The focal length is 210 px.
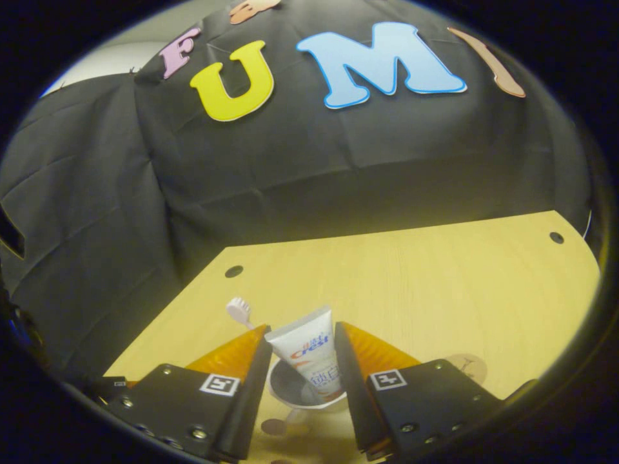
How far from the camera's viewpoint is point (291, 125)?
44.8 centimetres

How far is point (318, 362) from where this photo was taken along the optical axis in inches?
4.58

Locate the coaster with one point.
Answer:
(468, 367)

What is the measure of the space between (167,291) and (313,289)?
2.149 feet

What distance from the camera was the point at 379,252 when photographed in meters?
0.411

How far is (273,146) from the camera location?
489 millimetres

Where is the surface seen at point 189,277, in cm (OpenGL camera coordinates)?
(-46.4, -19.8, -68.5)

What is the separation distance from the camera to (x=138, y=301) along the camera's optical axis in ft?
2.018

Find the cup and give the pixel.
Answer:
[297, 393]

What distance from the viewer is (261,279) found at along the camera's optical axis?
0.433m

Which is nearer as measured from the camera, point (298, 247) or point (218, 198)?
point (298, 247)

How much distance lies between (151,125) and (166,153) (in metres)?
0.163

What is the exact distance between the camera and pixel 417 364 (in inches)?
2.86

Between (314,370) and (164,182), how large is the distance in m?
0.785

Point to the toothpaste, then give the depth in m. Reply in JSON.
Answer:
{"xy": [313, 354], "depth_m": 0.114}

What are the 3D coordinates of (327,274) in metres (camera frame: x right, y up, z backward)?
(0.036, -0.095, -0.397)

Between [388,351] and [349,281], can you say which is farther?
[349,281]

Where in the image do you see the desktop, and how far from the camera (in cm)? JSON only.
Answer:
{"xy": [432, 283], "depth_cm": 29.3}

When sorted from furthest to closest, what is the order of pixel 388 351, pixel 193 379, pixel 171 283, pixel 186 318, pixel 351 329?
pixel 171 283 > pixel 186 318 > pixel 351 329 > pixel 388 351 > pixel 193 379

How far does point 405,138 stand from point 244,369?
0.490m

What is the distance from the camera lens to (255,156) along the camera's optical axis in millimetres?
512

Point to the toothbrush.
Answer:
(239, 311)
